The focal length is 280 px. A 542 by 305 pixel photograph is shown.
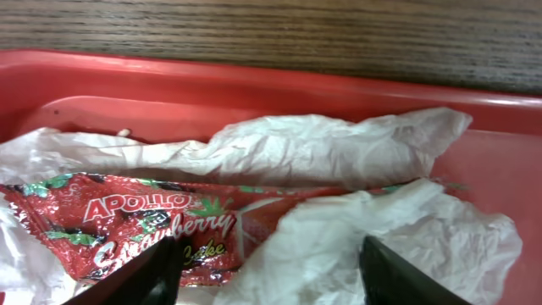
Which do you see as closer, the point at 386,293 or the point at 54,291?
the point at 386,293

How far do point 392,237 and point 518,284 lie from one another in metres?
0.09

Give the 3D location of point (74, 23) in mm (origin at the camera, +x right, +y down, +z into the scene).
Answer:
(-60, -39, 82)

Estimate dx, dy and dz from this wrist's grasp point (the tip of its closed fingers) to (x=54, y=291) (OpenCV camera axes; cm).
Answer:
(-7.7, 1.6, 0.3)

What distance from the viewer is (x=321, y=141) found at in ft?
0.27

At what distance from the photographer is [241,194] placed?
0.08 m

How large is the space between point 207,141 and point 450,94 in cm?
7.4

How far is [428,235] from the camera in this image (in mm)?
85

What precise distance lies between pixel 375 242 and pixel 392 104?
0.04m

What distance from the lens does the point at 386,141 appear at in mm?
81

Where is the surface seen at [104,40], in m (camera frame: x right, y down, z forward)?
(-0.051, -0.035, 0.084)

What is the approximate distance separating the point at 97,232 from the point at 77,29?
0.203 ft

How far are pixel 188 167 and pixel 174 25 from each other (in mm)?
43

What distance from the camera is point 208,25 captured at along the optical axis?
0.273ft

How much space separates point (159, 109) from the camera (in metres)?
0.09

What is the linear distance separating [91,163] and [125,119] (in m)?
0.02

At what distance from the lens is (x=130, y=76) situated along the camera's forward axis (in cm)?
7.3

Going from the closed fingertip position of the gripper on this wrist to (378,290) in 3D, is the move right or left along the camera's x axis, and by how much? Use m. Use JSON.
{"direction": "right", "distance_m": 0.032}

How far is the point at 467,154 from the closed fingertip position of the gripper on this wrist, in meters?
0.08

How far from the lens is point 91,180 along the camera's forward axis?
76mm

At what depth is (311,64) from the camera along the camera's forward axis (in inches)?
3.47

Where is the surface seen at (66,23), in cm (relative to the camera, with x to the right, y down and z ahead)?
(-6.2, -3.9, 8.2)
